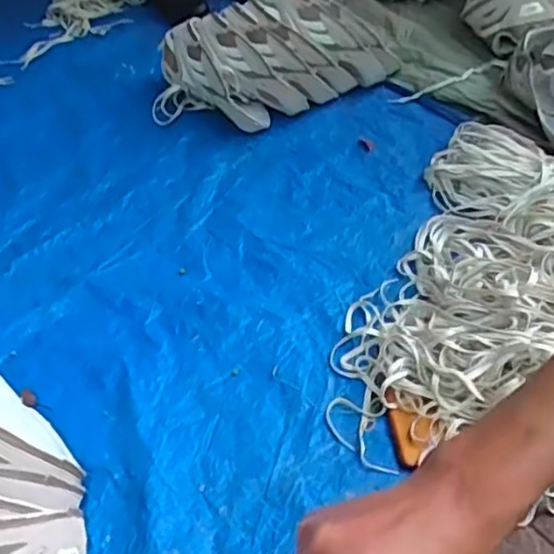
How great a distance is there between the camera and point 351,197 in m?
1.046

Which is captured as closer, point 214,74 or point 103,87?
point 214,74

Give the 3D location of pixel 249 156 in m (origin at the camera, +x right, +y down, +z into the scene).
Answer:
(-0.048, -0.215, 1.145)

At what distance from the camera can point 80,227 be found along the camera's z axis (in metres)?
1.084

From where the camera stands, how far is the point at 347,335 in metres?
0.885

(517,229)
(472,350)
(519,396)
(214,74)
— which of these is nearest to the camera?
(519,396)

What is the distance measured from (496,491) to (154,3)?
142.9 centimetres

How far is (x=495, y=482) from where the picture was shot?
0.920ft

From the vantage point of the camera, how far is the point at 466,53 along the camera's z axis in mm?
1246

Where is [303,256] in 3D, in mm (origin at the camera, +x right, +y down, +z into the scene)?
(41, -31, 997)

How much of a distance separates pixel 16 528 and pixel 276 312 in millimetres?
443

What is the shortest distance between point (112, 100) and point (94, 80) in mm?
110

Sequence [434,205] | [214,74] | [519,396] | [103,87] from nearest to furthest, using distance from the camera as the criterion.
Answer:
[519,396], [434,205], [214,74], [103,87]

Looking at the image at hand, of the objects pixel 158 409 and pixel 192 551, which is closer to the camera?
pixel 192 551

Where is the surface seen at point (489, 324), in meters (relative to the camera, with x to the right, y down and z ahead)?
(0.270, 0.060, 0.818)

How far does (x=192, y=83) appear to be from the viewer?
3.848ft

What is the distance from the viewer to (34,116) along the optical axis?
1.273 metres

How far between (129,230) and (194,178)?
0.484ft

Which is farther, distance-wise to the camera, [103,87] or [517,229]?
[103,87]

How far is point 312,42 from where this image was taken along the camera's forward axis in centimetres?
113.6

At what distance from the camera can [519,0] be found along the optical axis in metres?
1.143

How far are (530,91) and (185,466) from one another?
2.704 feet

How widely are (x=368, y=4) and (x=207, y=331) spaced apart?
803 mm
